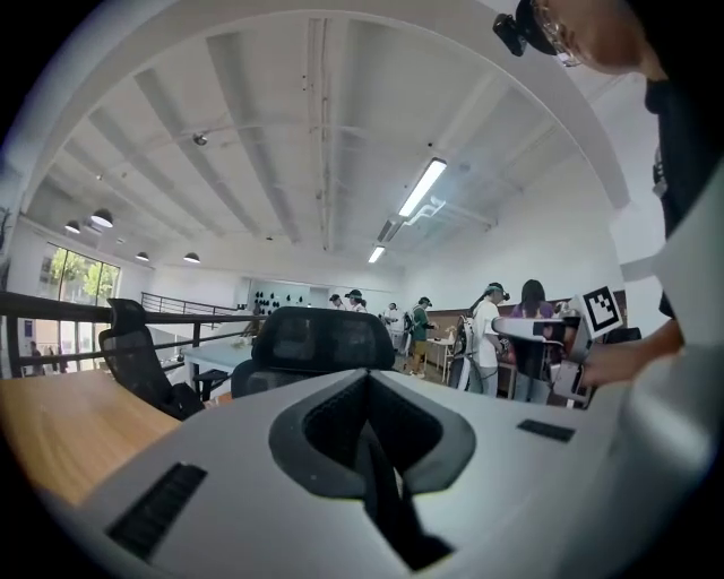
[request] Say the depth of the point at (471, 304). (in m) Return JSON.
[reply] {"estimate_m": 3.05}
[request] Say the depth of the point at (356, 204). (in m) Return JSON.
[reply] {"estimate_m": 3.60}
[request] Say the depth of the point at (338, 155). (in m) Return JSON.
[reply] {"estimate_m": 2.29}
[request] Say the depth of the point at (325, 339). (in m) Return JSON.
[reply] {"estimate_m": 0.44}
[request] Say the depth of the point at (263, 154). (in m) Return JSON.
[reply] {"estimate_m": 2.32}
